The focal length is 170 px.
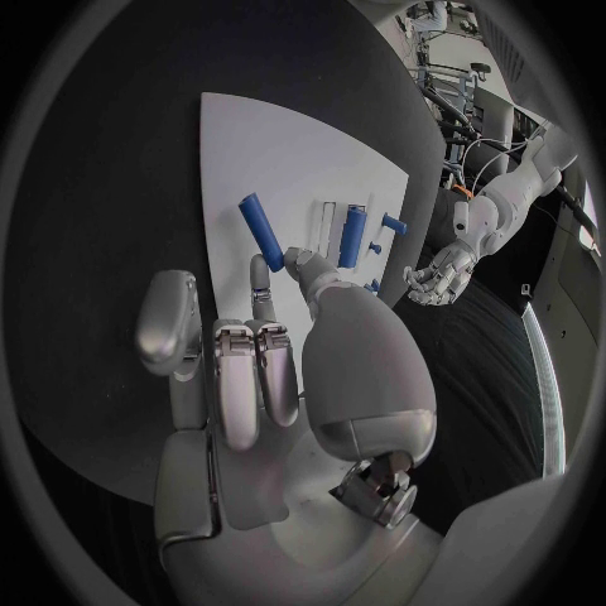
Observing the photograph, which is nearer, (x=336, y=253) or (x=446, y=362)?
(x=336, y=253)

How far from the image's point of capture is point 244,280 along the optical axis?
158mm

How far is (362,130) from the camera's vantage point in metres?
0.171

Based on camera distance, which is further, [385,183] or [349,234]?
[385,183]

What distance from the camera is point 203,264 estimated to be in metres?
0.130

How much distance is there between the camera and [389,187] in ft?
0.833

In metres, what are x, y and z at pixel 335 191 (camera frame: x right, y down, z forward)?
(0.043, -0.106, 0.184)

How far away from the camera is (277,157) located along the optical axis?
0.127 metres

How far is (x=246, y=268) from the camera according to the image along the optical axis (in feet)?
0.509

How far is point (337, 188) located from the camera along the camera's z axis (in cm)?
18.4

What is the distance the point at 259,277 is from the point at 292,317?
0.094 metres

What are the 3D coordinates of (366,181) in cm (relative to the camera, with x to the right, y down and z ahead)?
(9.7, -14.0, 21.0)

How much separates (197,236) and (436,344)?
1.325m

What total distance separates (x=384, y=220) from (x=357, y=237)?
0.397 ft

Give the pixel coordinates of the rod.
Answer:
(261,230)

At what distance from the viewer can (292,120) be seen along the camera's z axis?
11.8 cm

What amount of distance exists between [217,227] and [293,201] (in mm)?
76

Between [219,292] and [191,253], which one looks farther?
[219,292]
